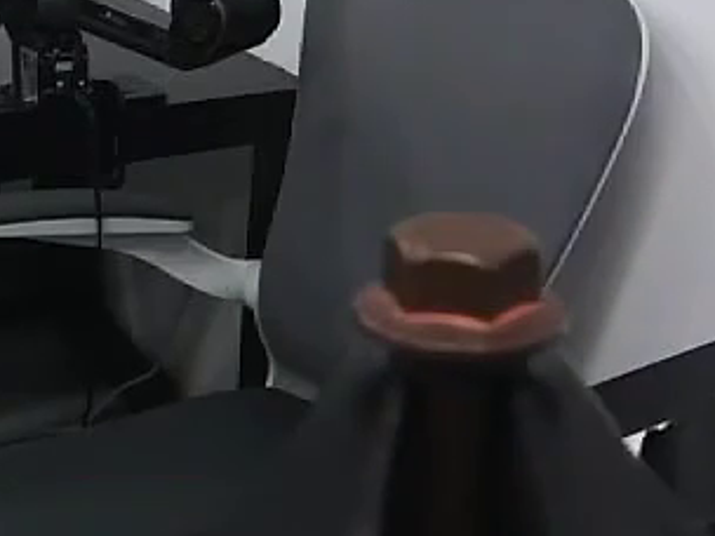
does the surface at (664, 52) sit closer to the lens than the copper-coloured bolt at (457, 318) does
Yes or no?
no
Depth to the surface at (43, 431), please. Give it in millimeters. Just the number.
2000
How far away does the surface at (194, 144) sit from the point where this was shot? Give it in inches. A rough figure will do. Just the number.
57
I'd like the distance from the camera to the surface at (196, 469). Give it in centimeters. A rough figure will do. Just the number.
125
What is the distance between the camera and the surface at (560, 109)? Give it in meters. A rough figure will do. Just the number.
1.01
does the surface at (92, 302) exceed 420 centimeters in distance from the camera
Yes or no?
no
